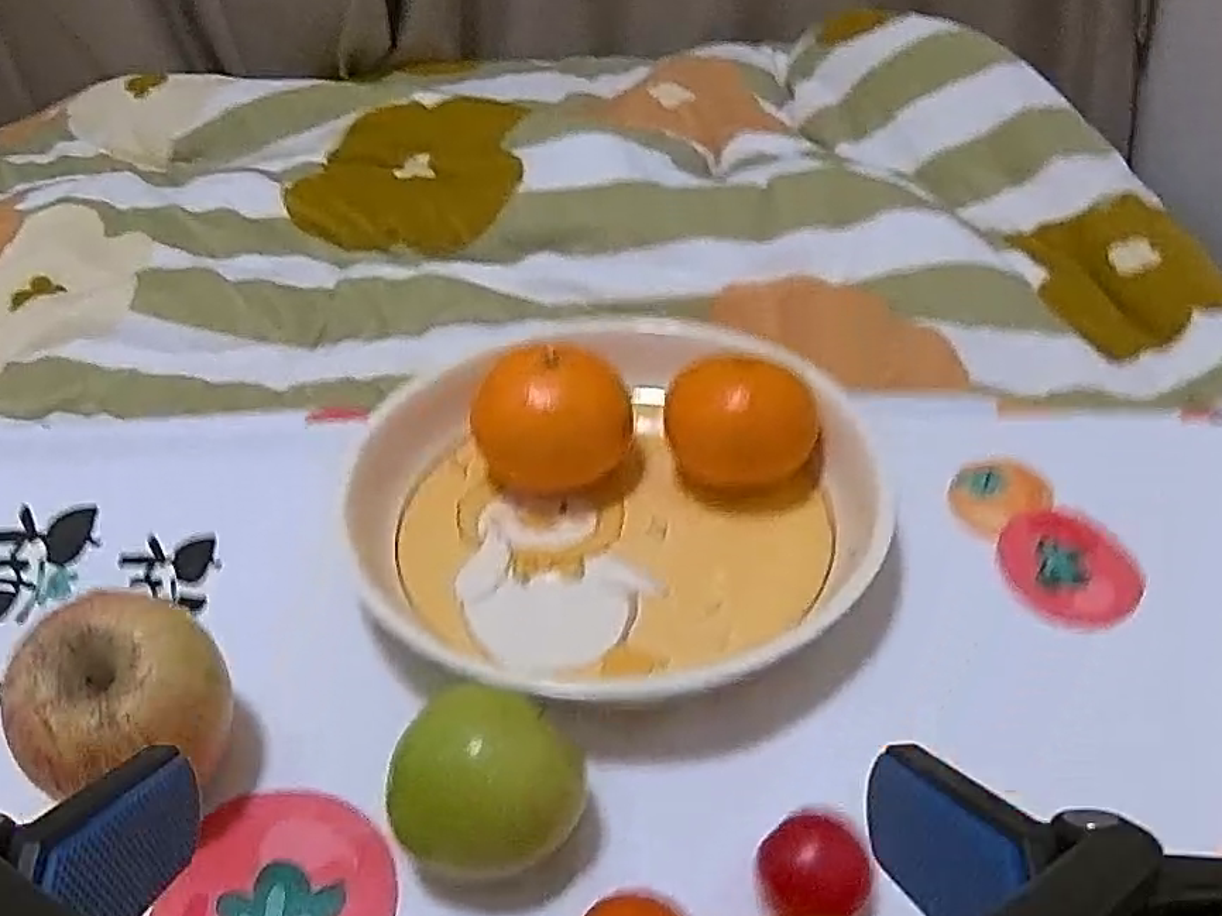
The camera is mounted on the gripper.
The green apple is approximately 5 centimeters in width.
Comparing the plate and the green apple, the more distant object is the plate.
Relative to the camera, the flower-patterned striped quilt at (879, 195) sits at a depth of 86 centimeters.
